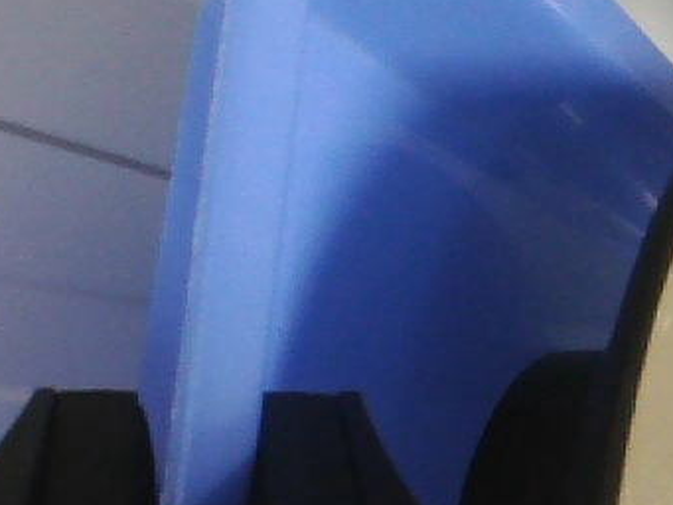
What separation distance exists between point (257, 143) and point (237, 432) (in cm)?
3.2

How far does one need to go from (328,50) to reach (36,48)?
9.4 cm

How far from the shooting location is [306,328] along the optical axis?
0.175 metres

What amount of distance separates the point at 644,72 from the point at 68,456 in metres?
0.145

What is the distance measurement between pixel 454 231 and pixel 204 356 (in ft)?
0.383

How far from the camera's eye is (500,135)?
0.662 feet

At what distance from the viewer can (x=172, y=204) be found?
0.358ft

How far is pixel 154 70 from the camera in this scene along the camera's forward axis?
259 millimetres

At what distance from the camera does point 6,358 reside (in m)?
0.222

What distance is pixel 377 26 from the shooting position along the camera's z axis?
165mm

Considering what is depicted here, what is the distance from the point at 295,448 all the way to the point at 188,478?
0.035 ft

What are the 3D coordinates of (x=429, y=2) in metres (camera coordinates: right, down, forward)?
(0.015, -0.041, 0.161)

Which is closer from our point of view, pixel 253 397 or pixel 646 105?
pixel 253 397

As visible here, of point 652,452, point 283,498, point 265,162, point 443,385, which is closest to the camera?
point 283,498

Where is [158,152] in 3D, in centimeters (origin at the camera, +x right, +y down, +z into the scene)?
(-4.8, -2.7, 25.9)

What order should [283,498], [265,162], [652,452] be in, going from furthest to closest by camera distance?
[652,452], [265,162], [283,498]

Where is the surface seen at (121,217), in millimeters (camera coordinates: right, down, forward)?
(-56, -9, 250)

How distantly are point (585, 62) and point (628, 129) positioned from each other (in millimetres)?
34

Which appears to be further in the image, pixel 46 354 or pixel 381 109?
pixel 46 354

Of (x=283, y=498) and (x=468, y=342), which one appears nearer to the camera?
(x=283, y=498)

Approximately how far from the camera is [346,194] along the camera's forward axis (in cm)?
18.1

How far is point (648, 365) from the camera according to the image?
6.13 inches

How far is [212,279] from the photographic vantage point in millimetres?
102
